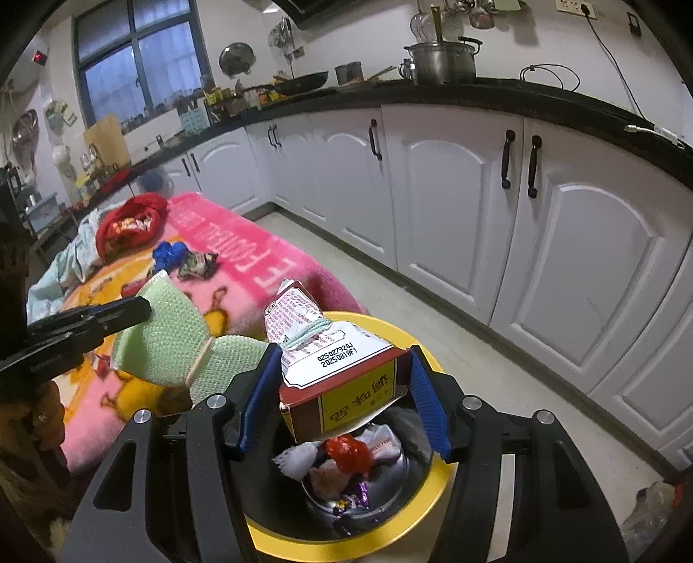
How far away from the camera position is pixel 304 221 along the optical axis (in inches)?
60.65

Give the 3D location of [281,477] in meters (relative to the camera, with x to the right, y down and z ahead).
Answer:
(-0.098, 0.302, 0.327)

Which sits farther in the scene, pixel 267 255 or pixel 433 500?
pixel 267 255

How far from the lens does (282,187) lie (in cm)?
147.5

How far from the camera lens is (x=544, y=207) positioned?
0.396 meters

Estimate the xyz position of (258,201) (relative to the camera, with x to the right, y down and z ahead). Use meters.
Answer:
(-0.593, -0.576, 1.710)

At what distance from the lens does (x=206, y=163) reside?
54.04 inches

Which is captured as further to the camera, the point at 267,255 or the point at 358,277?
the point at 358,277

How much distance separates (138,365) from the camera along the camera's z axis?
142 millimetres

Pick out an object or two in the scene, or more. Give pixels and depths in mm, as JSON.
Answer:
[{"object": "yellow-rimmed bin", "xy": [434, 493], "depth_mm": 147}, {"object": "crushed carton", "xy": [334, 372], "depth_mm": 94}]

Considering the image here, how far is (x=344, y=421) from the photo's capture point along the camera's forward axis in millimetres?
94

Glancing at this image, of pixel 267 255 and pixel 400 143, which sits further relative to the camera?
pixel 400 143

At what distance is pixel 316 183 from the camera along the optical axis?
1.111 metres

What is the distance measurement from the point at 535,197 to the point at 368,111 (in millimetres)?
498

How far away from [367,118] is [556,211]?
1.821 feet

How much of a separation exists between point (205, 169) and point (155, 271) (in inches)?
53.51

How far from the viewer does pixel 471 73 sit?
0.597m

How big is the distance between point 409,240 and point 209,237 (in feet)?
1.954
